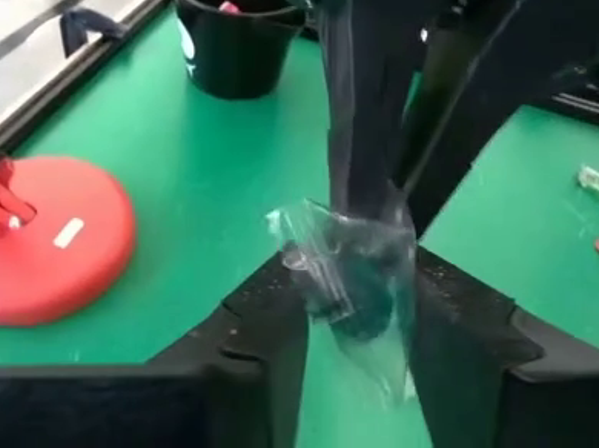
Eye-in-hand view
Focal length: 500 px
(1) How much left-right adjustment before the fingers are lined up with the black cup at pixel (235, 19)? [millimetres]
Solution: Left by 82 millimetres.
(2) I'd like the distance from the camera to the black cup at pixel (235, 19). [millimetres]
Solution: 476 millimetres.
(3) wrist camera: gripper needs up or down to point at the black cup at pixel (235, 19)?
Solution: Up.
